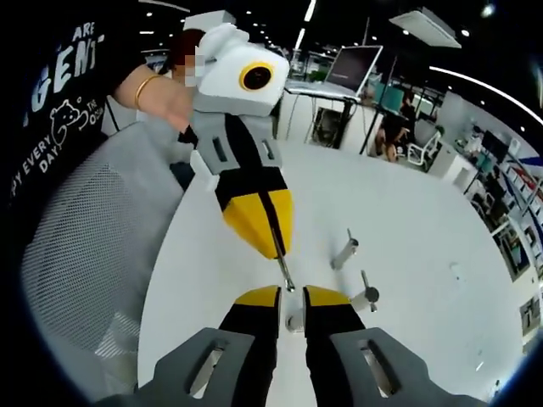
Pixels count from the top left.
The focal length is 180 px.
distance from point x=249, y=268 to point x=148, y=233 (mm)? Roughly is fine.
roughly 191 millimetres

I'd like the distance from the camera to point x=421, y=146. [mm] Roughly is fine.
1686 millimetres, roughly.

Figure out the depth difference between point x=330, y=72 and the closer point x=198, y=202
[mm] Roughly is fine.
375 millimetres behind.

